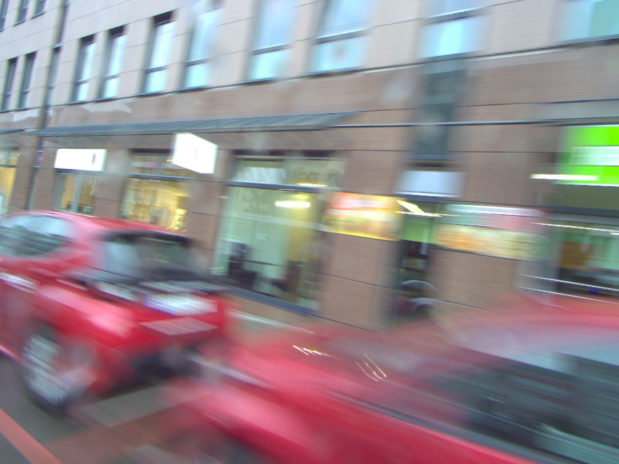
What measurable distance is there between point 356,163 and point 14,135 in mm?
13508

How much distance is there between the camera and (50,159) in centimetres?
1172

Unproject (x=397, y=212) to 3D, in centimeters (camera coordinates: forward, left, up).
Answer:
(581, -131, 28)

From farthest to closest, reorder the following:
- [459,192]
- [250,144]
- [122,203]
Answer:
[122,203] > [250,144] > [459,192]

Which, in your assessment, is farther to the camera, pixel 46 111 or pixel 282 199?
pixel 46 111

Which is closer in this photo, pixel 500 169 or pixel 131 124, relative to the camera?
pixel 500 169

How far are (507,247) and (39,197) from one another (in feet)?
42.7

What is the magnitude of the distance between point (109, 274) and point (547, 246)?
4.90 metres

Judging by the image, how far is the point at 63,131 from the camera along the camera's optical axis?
33.1 ft

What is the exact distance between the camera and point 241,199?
8.78 m

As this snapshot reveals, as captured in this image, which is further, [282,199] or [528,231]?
[282,199]

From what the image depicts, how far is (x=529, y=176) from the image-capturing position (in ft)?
16.1

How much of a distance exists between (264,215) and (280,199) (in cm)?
58

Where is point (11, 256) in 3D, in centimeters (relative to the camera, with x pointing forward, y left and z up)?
(353, 284, -23)

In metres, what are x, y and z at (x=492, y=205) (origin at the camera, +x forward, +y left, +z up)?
(5.08, -2.38, 0.33)

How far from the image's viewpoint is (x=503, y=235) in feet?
16.4

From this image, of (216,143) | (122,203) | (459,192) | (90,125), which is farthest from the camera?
(90,125)

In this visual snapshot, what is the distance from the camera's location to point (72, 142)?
11.0 metres

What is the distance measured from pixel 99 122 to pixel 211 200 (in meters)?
5.17

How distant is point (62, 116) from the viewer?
11542 millimetres

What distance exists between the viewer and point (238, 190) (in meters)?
8.66

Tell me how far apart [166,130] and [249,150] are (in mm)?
1701

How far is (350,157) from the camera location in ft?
20.4
